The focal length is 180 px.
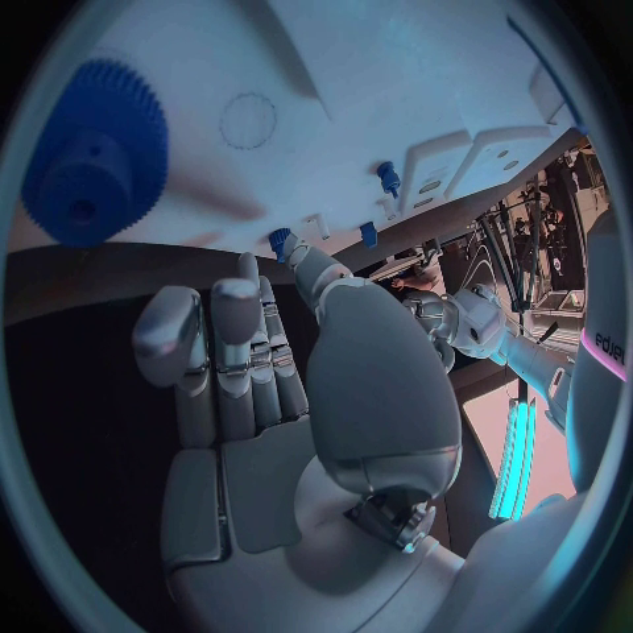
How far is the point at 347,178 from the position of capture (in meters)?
0.115

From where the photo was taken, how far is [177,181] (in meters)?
0.060

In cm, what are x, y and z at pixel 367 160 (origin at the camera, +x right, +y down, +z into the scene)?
(3.8, -8.5, 10.0)

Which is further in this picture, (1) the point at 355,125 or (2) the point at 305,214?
(2) the point at 305,214

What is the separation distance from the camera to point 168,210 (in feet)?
0.235

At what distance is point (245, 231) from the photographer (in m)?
0.132

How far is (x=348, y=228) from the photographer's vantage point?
214 millimetres

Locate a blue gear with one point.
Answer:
(99, 145)

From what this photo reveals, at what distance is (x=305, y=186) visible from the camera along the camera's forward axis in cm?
11.0

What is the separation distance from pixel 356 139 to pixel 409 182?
0.077m

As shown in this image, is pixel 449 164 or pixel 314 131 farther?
pixel 449 164

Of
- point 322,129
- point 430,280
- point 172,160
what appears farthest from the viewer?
point 430,280

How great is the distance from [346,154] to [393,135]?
0.106 feet

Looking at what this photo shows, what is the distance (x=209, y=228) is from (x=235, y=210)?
0.89 inches

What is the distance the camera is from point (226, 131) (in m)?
0.052

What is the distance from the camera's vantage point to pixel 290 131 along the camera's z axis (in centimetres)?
6.5

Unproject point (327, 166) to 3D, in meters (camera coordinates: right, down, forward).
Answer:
(0.010, -0.076, 0.097)

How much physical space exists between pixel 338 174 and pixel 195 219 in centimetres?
9.7
